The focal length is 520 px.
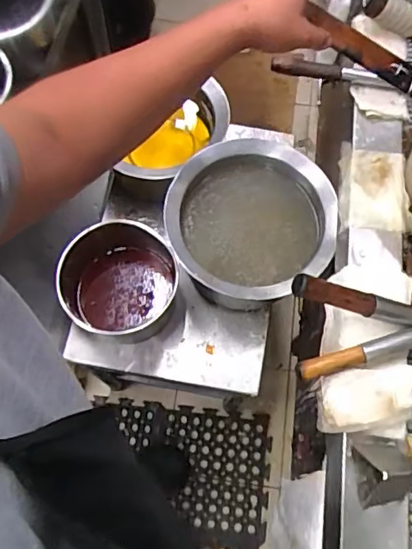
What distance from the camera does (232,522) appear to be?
4.441 ft

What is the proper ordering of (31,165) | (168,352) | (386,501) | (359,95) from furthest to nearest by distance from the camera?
(168,352) → (359,95) → (386,501) → (31,165)

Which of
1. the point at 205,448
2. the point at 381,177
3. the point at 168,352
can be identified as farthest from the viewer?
the point at 205,448

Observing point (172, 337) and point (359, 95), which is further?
point (172, 337)

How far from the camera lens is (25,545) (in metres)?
0.260

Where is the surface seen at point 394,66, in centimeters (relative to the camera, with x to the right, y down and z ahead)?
(23.1, -25.5, 61.7)

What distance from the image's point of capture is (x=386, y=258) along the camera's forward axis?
0.730 m

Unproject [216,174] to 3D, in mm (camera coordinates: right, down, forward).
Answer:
(18, -177, 907)

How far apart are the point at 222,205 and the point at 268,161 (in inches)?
4.36

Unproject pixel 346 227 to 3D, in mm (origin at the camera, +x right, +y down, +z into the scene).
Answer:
(206, -70, 754)

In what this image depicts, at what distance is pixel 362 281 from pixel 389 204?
12.2 cm

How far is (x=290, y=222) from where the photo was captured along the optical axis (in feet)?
2.946

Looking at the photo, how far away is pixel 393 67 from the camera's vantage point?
61.9 centimetres

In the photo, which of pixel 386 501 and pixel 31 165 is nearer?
pixel 31 165

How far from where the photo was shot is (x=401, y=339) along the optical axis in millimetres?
651

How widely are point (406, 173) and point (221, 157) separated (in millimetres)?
309

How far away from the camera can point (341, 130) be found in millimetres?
1113

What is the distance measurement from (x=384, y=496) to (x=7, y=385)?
485 mm

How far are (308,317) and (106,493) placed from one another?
79.6cm

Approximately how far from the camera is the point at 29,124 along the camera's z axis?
1.323 feet

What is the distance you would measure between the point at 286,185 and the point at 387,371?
0.391m

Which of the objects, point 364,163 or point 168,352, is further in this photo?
point 168,352

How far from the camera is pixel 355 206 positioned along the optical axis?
2.434ft
